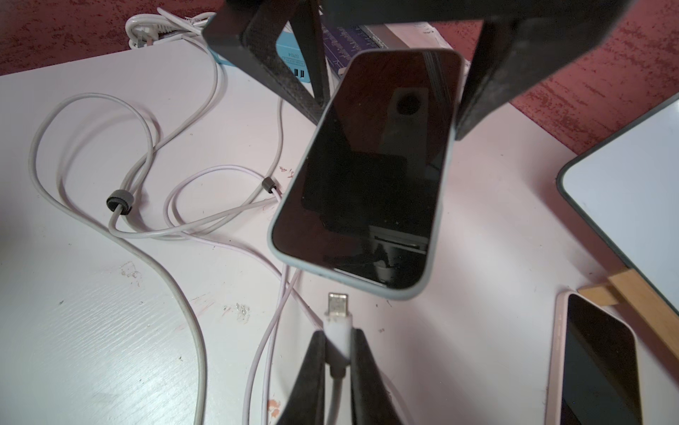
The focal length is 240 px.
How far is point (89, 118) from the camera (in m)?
0.294
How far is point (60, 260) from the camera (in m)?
0.216
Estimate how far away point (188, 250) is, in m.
0.236
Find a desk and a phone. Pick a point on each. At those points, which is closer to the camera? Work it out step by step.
Desk: pixel (91, 331), depth ≈ 19.5 cm
Phone: pixel (367, 176), depth ≈ 11.5 cm
Depths: 11.5 < 19.5
Answer: phone
